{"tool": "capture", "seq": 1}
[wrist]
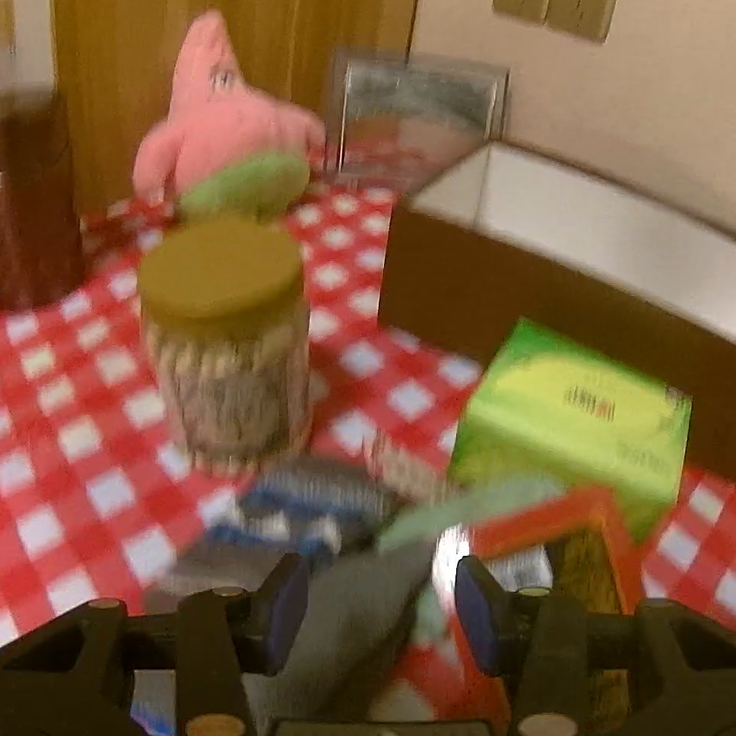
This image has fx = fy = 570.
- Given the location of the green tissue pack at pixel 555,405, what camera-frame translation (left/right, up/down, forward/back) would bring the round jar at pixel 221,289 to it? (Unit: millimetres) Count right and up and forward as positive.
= 180, -57, 43
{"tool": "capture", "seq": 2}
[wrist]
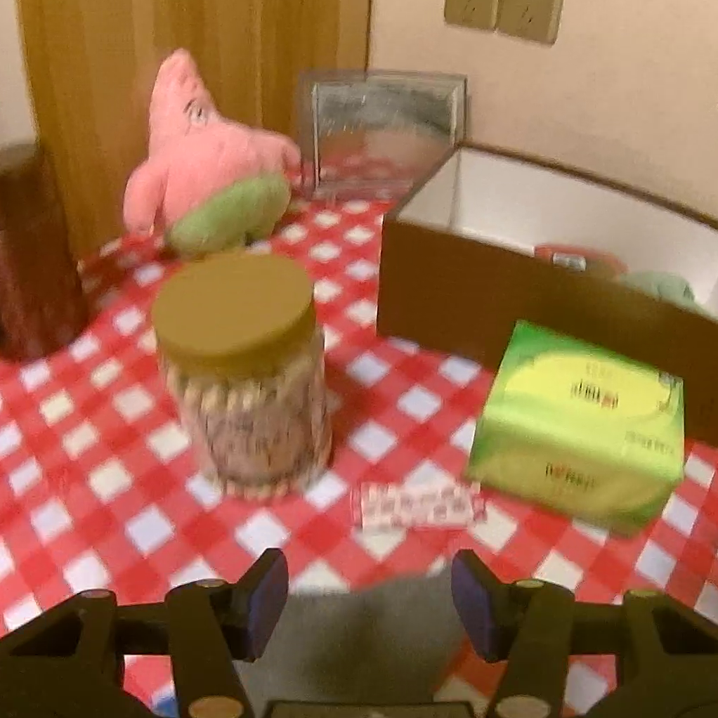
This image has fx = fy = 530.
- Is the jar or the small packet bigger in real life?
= jar
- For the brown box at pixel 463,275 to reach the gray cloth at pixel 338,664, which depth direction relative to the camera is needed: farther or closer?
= closer
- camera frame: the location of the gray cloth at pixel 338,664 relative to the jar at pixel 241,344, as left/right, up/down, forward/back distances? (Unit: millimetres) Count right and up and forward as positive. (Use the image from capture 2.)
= 47, -166, 8
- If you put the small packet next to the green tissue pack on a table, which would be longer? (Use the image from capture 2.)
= green tissue pack
